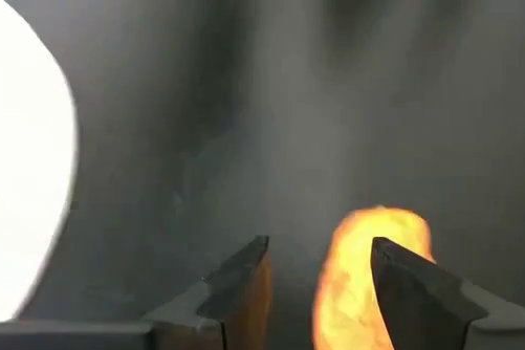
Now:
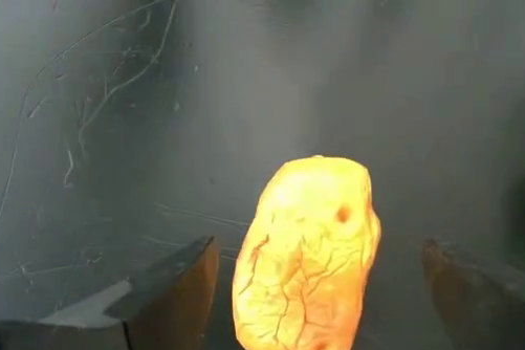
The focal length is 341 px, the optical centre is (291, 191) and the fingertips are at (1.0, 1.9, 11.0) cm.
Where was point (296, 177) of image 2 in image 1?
[364, 227]
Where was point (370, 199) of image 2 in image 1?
[430, 248]
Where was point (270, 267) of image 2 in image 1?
[349, 298]
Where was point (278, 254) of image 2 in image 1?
[354, 288]
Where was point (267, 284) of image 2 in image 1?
[345, 311]
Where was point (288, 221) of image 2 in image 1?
[361, 265]
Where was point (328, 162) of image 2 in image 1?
[390, 213]
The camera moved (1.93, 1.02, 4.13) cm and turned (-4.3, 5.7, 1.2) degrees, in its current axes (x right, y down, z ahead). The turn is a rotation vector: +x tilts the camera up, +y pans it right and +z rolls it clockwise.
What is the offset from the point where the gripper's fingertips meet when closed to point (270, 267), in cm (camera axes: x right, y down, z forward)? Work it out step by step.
In image 1: (349, 298)
Lens distortion: small
Corrected for the turn = (349, 298) rotated by (4.3, -5.7, -1.2) degrees = (316, 269)
Parallax in x = 316 - 270 = 46 px
Pixels from centre = 316 - 291 = 25 px
Depth = (focal length · move right - pixels from centre · move ahead) / parallax = (341 · 1.93 - 25 · 4.13) / 46 = (658.13 - 103.25) / 46 = 554.88 / 46 = 12.1 cm
Right of the camera = (x - centre x) · depth / focal length = (270 - 291) · 12.1 / 341 = -0.7 cm
Down from the camera = (y - centre y) · depth / focal length = (267 - 191) · 12.1 / 341 = 2.7 cm
Offset = (right, down, depth) - fingertips = (-0.7, 2.7, 12.1) - (1.0, 1.9, 11.0) = (-1.7, 0.8, 1.1) cm
Is that point where the fingertips would close? maybe
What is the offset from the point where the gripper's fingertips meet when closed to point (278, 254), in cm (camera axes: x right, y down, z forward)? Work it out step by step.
In image 1: (354, 288)
Lens distortion: small
Corrected for the turn = (354, 288) rotated by (4.3, -5.7, -1.2) degrees = (320, 259)
Parallax in x = 320 - 278 = 42 px
Pixels from centre = 320 - 291 = 29 px
Depth = (focal length · move right - pixels from centre · move ahead) / parallax = (341 · 1.93 - 29 · 4.13) / 42 = (658.13 - 119.77) / 42 = 538.36 / 42 = 12.8 cm
Right of the camera = (x - centre x) · depth / focal length = (278 - 291) · 12.8 / 341 = -0.5 cm
Down from the camera = (y - centre y) · depth / focal length = (254 - 191) · 12.8 / 341 = 2.4 cm
Offset = (right, down, depth) - fingertips = (-0.5, 2.4, 12.8) - (1.0, 1.9, 11.0) = (-1.5, 0.5, 1.8) cm
Is that point where the fingertips would close? no
